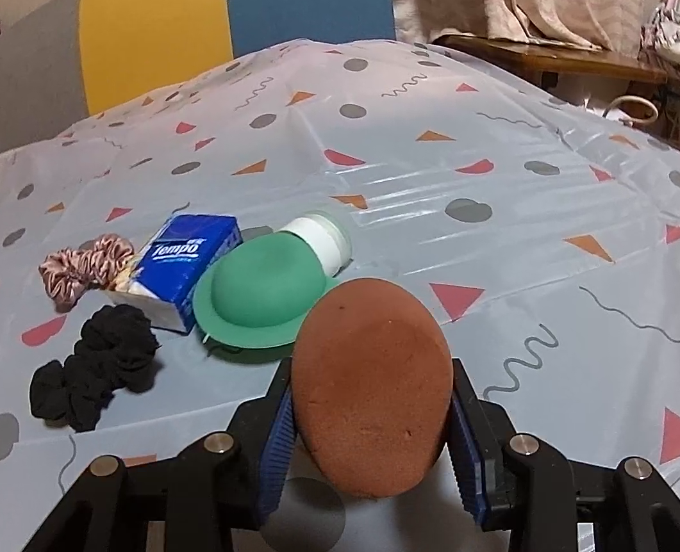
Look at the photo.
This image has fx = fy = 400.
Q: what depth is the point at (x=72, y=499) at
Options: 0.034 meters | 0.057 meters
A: 0.057 meters
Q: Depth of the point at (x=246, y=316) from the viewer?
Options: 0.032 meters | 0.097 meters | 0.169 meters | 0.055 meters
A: 0.169 meters
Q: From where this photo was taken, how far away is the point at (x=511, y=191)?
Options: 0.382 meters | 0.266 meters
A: 0.266 meters
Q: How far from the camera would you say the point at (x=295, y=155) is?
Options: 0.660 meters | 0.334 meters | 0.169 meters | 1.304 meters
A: 0.334 meters
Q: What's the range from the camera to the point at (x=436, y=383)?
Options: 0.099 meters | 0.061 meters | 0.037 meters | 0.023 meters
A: 0.099 meters
